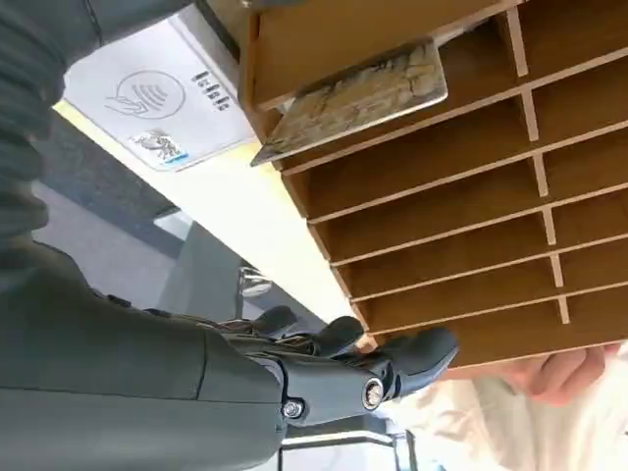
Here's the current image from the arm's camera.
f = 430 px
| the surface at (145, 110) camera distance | 21.6 cm. |
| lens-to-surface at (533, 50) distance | 14.7 cm. |
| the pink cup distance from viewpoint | Not in this picture. |
